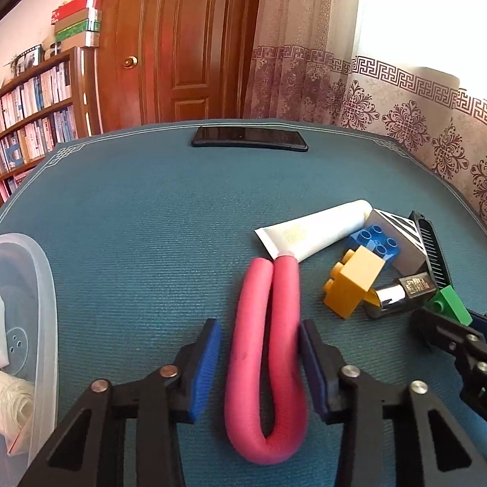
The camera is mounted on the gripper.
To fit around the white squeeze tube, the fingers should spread 3 centimetres.
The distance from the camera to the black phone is 30 centimetres.
